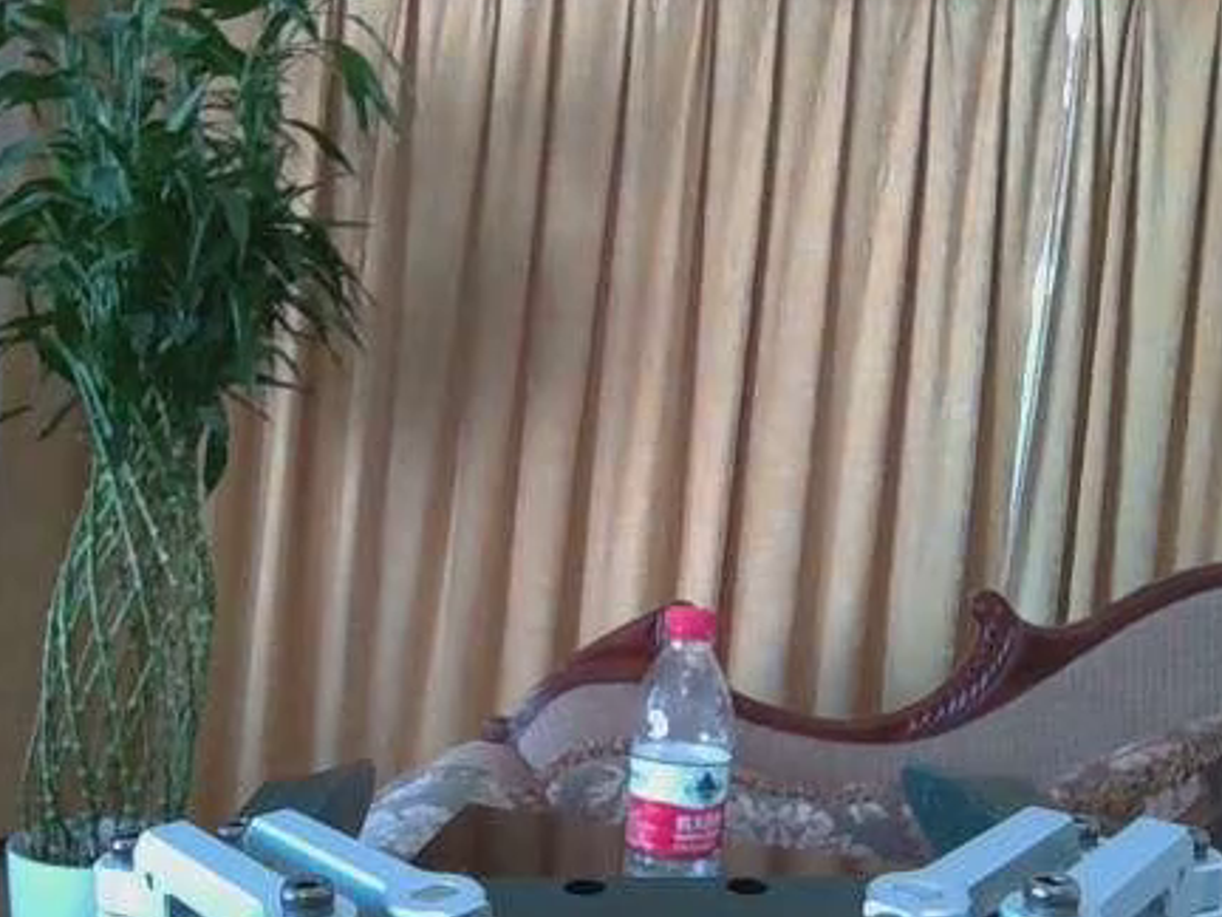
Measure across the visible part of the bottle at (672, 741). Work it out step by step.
Physical size ≈ 5.5 cm
Endpoints: (640, 738), (730, 747)
Size in the image = √((730 − 640)² + (747 − 738)²) = 90 px
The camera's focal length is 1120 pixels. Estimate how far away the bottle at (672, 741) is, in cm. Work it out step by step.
Distance = focal length × physical size / size in the image = 1120 × 5.5 / 90 = 68.4 cm
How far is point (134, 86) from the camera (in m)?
2.011
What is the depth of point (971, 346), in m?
2.517
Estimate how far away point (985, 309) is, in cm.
252.1
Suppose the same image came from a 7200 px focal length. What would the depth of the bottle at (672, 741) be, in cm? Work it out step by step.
Distance = focal length × physical size / size in the image = 7200 × 5.5 / 90 = 440.0 cm
